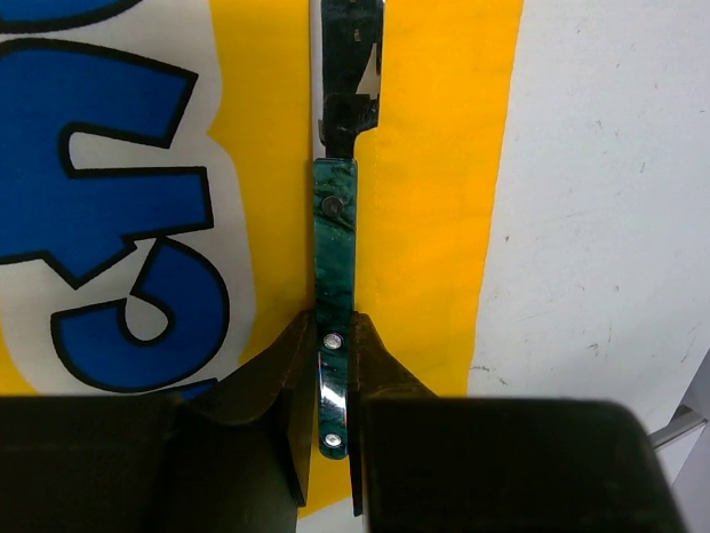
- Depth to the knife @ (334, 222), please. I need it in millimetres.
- 129 mm
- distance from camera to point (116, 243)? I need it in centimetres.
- 10.8 cm
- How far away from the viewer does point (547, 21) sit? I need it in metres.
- 0.139 m
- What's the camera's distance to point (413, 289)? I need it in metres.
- 0.164 m
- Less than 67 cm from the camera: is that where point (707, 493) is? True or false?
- true
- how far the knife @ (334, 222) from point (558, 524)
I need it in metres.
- 0.106 m
